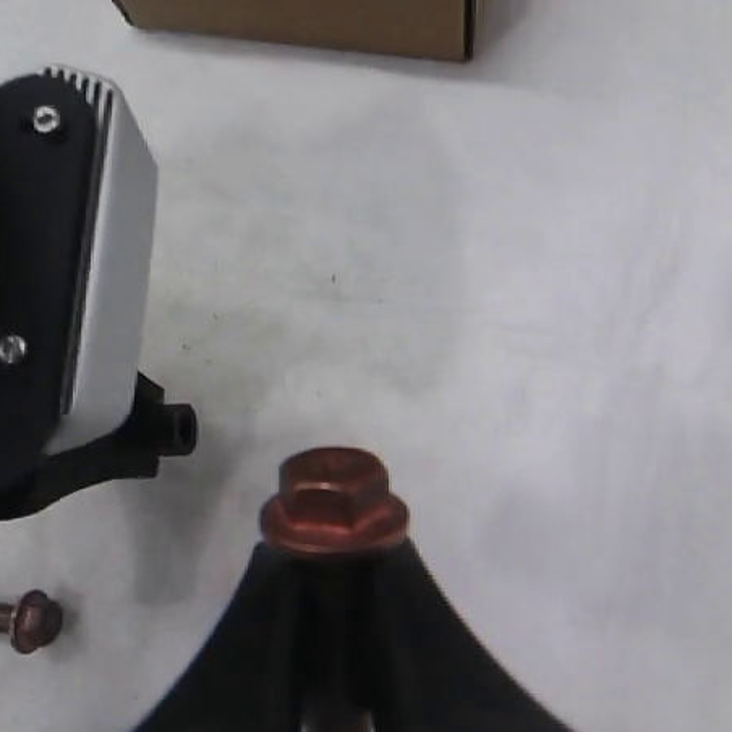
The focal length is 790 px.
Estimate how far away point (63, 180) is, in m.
0.141
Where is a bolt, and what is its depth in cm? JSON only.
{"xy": [33, 622], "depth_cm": 25.9}
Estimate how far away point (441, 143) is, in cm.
29.1
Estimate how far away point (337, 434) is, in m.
0.272
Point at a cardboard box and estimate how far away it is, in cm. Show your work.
Position in the image: (410, 28)
Edges: (164, 30), (475, 30)
Size in the image = 475 - 164 = 311 px
True size: about 12.3 cm
Distance from the camera = focal length * true size / size in the image = 790 * 12.3 / 311 = 31.2 cm
